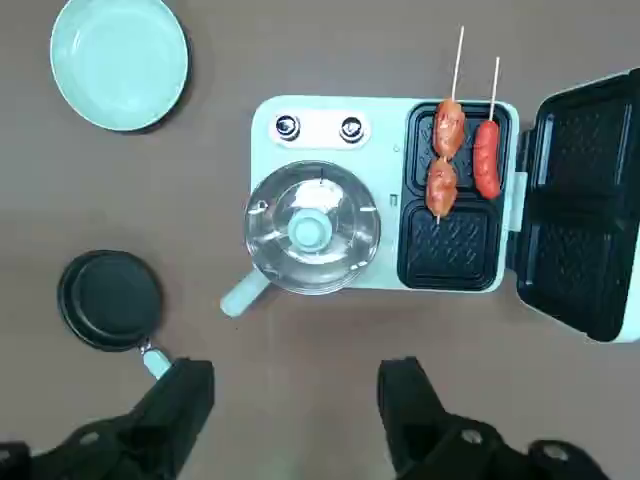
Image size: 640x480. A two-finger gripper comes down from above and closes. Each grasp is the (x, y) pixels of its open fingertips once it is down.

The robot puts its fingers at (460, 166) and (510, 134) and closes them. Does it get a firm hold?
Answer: No

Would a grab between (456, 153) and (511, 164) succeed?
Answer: No

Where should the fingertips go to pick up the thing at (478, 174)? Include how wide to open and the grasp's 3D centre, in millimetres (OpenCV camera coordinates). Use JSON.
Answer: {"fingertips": [[464, 162], [503, 158]], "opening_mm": 51, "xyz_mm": [210, -110, 504]}

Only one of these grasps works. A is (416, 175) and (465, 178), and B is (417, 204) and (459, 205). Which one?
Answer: A

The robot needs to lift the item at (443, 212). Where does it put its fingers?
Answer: [[419, 171], [461, 172]]

